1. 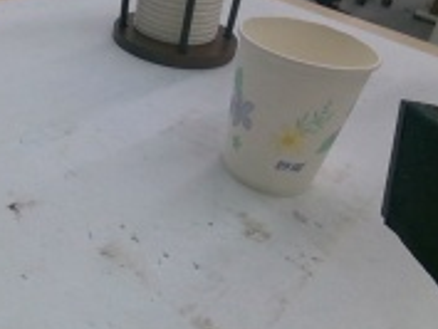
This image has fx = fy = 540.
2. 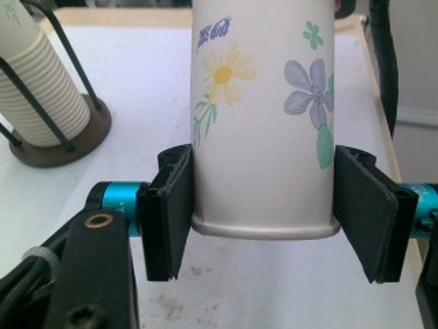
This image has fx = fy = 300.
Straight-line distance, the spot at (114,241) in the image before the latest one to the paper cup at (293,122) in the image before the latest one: 0.104 m.
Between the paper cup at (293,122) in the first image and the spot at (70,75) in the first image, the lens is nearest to the paper cup at (293,122) in the first image.
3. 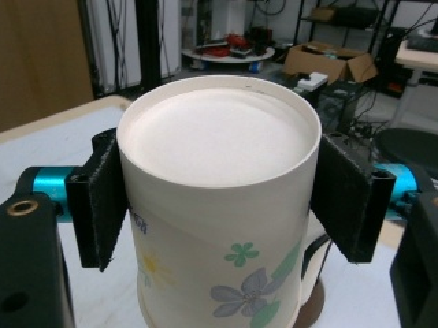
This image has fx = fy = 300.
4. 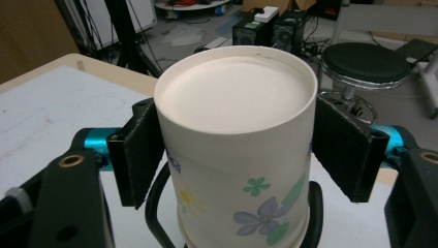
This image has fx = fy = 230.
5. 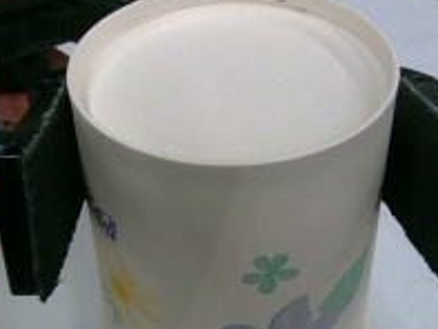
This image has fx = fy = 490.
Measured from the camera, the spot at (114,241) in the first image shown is 0.242 m away.
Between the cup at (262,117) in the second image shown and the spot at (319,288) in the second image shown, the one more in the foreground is the cup at (262,117) in the second image shown.
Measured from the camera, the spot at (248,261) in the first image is 0.255 m away.
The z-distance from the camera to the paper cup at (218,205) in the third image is 0.071 m.
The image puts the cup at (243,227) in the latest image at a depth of 0.074 m.
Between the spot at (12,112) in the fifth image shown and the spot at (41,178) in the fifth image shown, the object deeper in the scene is the spot at (12,112) in the fifth image shown.
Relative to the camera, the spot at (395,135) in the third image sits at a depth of 1.091 m.
